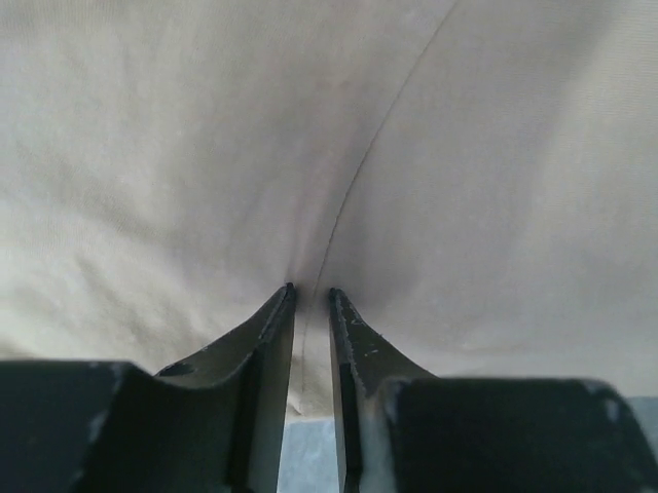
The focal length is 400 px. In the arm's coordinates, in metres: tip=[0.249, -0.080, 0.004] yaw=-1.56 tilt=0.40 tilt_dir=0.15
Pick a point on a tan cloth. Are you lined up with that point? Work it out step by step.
Tan cloth: at (339, 154)
Where the gripper would land: (312, 290)
Offset right in the image ≈ 0.010 m
Offset up in the image ≈ 0.053 m
Image right, in the arm's axes = (cos(yaw), sin(yaw)) = (cos(-1.56), sin(-1.56)) = (0.011, -1.000)
Image up, in the arm's axes = (-sin(yaw), cos(yaw)) = (1.000, 0.011)
Move = offset right × image right + offset up × image up = 0.010 × (0.011, -1.000) + 0.053 × (1.000, 0.011) = (0.053, -0.009) m
Goal = tip + move = (0.249, -0.080) + (0.053, -0.009) = (0.302, -0.089) m
Length of the move = √(0.053² + (-0.009)²) = 0.054 m
Lined up (within 0.02 m)? 0.054 ≥ 0.02, so no
